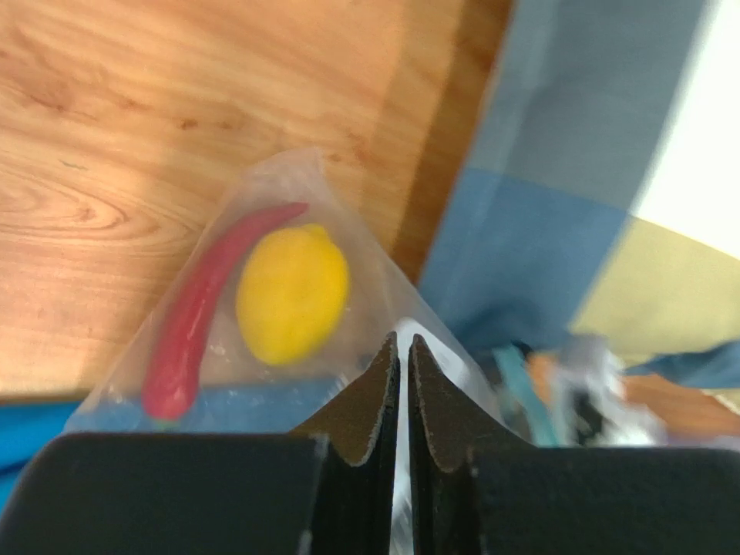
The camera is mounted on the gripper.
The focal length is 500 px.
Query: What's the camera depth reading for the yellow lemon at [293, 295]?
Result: around 29.7 cm
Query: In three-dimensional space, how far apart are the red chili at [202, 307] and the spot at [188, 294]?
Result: around 1.1 cm
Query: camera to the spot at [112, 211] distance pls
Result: around 30.0 cm
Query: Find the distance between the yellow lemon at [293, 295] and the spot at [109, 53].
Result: around 16.8 cm
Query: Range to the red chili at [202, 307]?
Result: around 30.5 cm
